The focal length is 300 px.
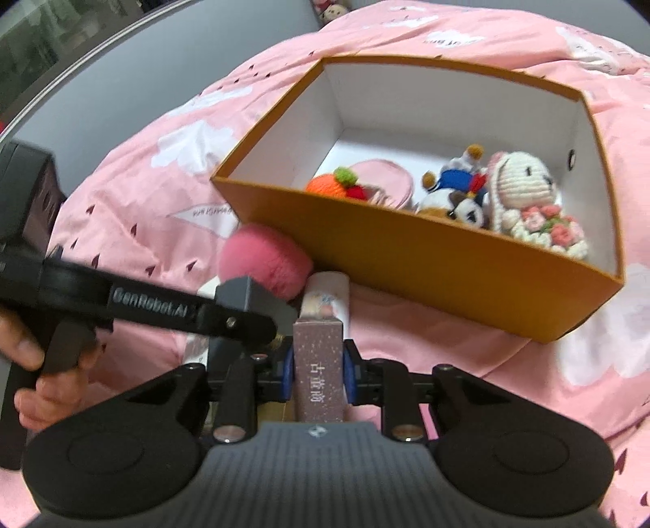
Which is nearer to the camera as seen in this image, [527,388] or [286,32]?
[527,388]

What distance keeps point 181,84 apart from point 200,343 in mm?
1481

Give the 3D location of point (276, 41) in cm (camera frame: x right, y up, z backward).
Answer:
(-27.9, 146.8, -150.8)

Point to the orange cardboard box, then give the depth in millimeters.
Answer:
[427,252], 179 millimeters

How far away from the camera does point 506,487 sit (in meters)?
0.036

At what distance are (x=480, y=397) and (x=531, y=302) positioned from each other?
135 millimetres

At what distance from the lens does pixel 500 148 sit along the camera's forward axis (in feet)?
0.937

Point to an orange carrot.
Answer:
(331, 185)

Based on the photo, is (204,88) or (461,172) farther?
(204,88)

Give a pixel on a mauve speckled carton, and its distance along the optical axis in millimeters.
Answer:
(319,366), 118 millimeters

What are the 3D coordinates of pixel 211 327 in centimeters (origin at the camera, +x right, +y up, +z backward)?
(-5.3, -2.7, -14.0)

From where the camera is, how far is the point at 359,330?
246mm

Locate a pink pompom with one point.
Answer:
(264, 264)

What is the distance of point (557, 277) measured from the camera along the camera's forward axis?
5.14 inches

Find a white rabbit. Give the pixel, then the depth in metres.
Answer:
(524,191), 0.188 metres

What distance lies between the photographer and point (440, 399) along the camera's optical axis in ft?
0.245

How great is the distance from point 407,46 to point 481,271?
60.0 centimetres

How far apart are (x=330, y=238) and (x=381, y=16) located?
0.993m

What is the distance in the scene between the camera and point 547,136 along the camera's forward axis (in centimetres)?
23.4

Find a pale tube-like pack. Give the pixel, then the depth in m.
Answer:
[329,293], 0.250 m

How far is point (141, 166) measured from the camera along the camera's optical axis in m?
0.334

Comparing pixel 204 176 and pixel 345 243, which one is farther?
pixel 204 176

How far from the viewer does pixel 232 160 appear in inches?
9.38
